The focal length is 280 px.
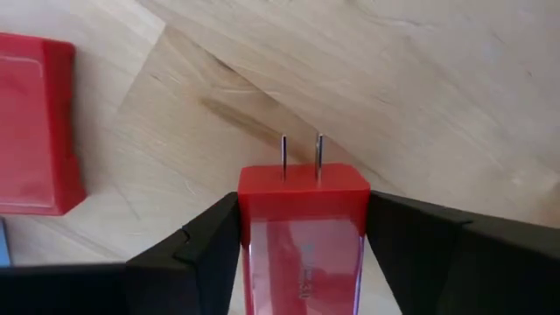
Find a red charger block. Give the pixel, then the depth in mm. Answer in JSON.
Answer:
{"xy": [302, 223], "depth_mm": 97}

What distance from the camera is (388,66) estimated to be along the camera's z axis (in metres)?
0.109

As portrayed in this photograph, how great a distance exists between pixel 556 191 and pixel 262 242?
0.452ft

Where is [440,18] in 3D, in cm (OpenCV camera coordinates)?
(6.1, -5.1, 10.5)

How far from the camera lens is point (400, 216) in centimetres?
7.8

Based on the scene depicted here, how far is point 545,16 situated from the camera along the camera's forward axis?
0.352ft

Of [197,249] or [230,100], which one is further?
[230,100]

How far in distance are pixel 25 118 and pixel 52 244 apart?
63mm

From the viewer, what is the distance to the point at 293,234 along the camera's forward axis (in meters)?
0.098

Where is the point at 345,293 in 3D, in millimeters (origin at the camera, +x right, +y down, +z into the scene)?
(25, 51, 105)

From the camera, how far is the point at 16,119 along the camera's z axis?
0.092 meters

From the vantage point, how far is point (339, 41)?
0.347 feet

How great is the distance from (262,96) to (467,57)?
0.081 m

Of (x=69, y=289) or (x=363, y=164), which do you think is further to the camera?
(x=363, y=164)

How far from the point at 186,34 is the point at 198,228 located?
7.0 cm

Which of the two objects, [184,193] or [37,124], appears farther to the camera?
[184,193]

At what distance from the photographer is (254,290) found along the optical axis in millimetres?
102

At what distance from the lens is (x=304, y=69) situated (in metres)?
0.108
